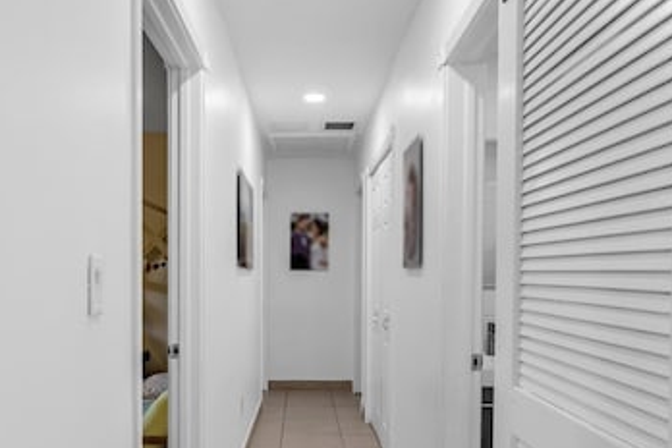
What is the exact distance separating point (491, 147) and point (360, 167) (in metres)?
2.44

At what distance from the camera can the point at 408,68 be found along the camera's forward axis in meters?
3.24

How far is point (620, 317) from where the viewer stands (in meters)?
0.95

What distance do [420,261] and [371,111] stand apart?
226 cm

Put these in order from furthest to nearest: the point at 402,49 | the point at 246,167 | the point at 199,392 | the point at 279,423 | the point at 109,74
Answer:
the point at 279,423 → the point at 246,167 → the point at 402,49 → the point at 199,392 → the point at 109,74

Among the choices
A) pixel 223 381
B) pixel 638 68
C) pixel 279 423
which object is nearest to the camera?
pixel 638 68

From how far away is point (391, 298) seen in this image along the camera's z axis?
371 cm

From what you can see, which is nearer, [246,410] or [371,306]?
[246,410]

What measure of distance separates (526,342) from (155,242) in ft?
10.3

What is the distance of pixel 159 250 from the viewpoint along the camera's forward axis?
13.0 ft

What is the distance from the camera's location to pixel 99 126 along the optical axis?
4.01 ft

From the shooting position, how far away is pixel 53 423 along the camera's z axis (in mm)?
967

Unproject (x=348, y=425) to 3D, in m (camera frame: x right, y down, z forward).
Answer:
(0.10, 1.65, 4.84)

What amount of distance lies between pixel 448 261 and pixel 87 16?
159cm

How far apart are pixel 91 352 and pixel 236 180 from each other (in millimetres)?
2471

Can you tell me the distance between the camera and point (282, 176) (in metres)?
6.39

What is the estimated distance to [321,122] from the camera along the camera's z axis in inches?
204

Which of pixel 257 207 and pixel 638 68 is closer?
pixel 638 68

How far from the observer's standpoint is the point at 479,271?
2.30m

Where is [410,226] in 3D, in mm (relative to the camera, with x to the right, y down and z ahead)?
(354, 22, 3000)

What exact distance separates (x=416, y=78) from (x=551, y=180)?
1.90 meters

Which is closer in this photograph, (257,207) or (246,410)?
(246,410)

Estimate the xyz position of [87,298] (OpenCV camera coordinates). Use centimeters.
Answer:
(-48, 14, 114)
